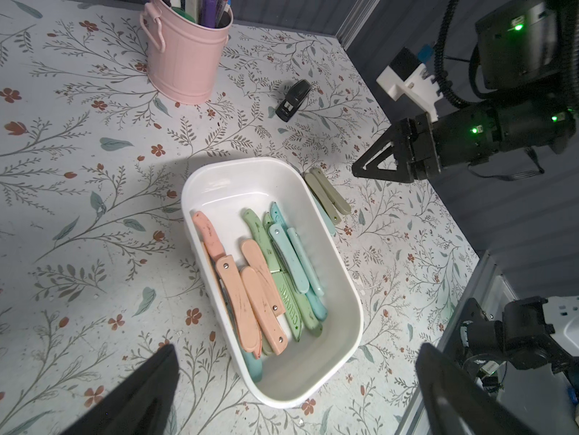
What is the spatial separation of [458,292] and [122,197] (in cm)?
63.6

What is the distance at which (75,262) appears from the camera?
0.239 m

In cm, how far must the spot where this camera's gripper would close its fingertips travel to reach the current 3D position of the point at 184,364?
20.8

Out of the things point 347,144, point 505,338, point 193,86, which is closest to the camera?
point 193,86

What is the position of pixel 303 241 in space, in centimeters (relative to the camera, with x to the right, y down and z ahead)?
(2.1, 3.3, 35.4)

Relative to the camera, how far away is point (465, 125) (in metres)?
0.255

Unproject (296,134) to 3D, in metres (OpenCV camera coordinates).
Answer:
(0.014, -0.148, 0.465)

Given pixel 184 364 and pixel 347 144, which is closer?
pixel 184 364

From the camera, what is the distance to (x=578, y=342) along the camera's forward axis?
1.063 feet

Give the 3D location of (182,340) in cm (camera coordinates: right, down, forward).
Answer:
(-11.1, 11.9, 25.5)

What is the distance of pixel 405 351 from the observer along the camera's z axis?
39.1cm

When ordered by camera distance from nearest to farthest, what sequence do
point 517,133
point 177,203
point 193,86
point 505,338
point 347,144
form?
point 517,133 → point 177,203 → point 193,86 → point 505,338 → point 347,144

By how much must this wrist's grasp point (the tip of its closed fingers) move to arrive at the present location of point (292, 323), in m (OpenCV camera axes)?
(0.002, 0.077, 0.218)

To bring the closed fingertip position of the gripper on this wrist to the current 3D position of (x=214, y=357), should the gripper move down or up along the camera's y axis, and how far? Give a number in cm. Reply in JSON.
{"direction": "down", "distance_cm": 8.9}

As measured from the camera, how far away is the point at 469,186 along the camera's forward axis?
2.089 ft

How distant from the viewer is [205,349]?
0.261 meters

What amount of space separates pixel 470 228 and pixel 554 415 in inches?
16.37

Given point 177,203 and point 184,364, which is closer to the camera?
point 184,364

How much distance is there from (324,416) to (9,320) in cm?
32.1

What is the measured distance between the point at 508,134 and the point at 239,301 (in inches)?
12.68

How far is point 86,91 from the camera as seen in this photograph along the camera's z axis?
30.5 centimetres

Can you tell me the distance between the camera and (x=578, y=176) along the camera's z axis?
0.492 m

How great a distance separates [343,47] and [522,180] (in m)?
0.590

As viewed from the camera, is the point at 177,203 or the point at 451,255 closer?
the point at 177,203

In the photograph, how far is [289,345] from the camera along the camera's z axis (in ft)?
0.993

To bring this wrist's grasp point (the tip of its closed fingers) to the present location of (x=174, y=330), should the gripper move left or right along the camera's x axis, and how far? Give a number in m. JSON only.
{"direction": "left", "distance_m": 0.122}

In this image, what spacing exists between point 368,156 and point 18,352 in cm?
38.3
